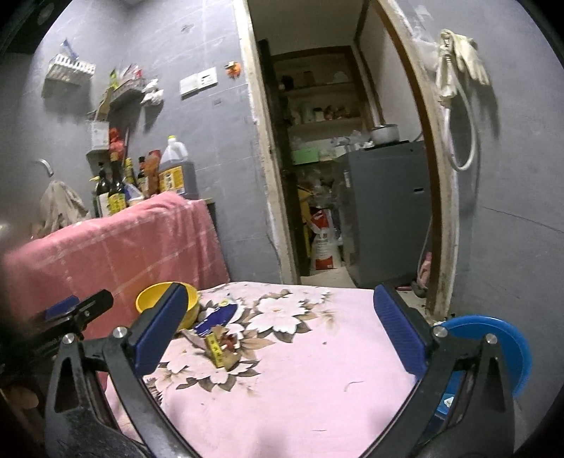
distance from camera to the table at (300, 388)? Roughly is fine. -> About 21 cm.
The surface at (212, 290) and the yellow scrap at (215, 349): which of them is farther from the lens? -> The surface at (212, 290).
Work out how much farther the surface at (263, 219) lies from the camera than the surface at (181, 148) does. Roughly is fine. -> About 13 cm.
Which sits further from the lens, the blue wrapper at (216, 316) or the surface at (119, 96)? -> The surface at (119, 96).
